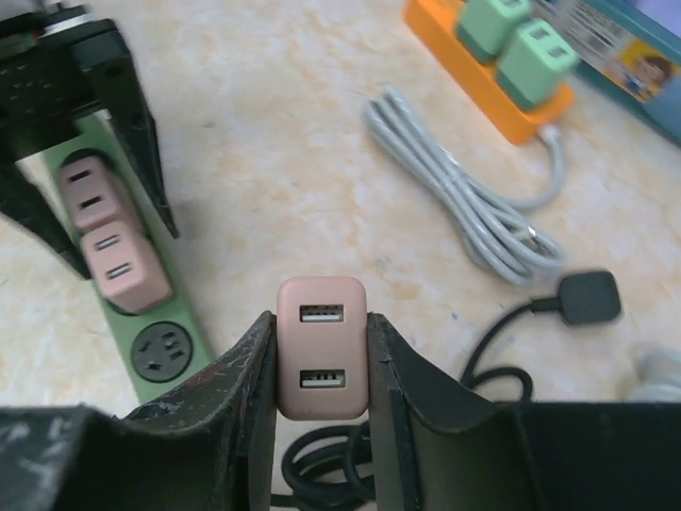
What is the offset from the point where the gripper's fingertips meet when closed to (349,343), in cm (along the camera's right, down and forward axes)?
(0.6, 0.2, -2.3)

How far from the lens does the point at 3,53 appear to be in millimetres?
182

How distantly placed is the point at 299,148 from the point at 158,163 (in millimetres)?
128

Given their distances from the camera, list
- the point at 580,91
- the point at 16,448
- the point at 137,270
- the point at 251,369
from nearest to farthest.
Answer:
the point at 16,448
the point at 251,369
the point at 137,270
the point at 580,91

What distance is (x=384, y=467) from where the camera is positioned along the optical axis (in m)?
0.105

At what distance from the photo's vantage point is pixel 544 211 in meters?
0.349

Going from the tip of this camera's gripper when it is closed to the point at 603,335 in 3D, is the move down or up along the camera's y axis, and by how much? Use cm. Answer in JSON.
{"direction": "down", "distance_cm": 3.5}

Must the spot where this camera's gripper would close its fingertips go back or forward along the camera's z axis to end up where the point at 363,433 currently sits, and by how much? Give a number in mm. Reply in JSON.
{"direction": "forward", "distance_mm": 115}

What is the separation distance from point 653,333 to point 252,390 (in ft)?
1.098

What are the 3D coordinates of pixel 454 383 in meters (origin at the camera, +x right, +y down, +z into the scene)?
(0.022, 0.025, 0.089)

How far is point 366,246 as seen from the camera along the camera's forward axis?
0.332 metres

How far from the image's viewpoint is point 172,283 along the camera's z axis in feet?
0.934

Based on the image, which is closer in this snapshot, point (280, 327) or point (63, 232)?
point (280, 327)

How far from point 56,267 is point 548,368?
1.128 feet

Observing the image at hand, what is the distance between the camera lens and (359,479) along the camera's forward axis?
0.246 metres

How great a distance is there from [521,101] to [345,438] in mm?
265

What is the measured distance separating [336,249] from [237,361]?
0.233 m

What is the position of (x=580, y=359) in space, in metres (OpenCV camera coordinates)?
(0.165, 0.071, 0.314)

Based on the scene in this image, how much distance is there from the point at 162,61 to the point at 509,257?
1.013 ft

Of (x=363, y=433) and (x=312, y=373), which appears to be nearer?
(x=312, y=373)

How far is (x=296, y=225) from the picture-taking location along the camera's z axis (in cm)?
33.4

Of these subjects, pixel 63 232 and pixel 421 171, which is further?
pixel 421 171

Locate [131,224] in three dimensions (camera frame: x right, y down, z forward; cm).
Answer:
(-11.7, -1.8, 25.7)

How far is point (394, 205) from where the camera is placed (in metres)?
0.343

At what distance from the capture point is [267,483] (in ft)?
0.359

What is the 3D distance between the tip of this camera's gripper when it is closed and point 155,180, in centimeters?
15.4

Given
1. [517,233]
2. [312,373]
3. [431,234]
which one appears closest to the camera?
[312,373]
